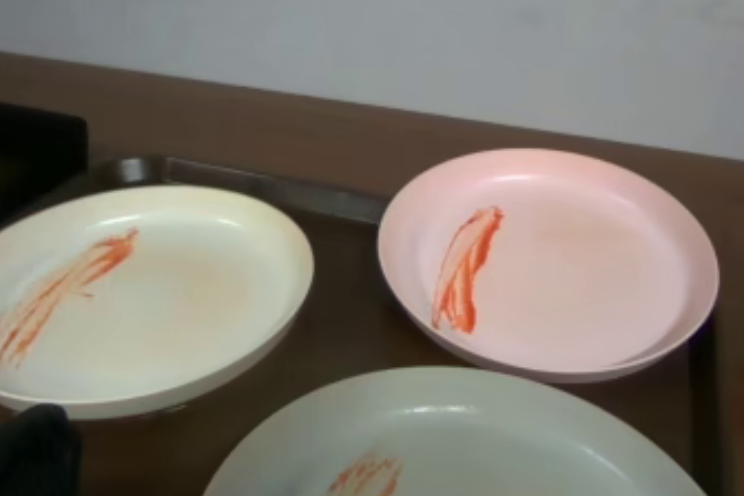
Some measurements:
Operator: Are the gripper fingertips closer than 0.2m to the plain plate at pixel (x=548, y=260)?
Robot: No.
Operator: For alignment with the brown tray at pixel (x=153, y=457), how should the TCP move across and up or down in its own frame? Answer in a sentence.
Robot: To center the brown tray at pixel (x=153, y=457) on the tool axis, the gripper moves 0.112m to the left and 0.160m down.
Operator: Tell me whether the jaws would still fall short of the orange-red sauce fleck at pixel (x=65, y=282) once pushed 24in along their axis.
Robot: No.
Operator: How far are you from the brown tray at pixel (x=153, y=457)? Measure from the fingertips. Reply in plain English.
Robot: Straight-line range from the fingertips to the brown tray at pixel (x=153, y=457): 0.248m.
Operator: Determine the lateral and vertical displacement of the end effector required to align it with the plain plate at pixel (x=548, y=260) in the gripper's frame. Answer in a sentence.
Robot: The in-plane displacement from the gripper axis to the plain plate at pixel (x=548, y=260) amounts to 0.076m to the right and 0.148m down.
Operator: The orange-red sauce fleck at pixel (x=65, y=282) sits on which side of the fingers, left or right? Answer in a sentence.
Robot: Compared with the jaws, the orange-red sauce fleck at pixel (x=65, y=282) is off to the left.
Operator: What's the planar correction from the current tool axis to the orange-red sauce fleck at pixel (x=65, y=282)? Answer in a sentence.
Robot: The sideways and vertical offset from the gripper's axis to the orange-red sauce fleck at pixel (x=65, y=282) is 0.198m to the left and 0.147m down.
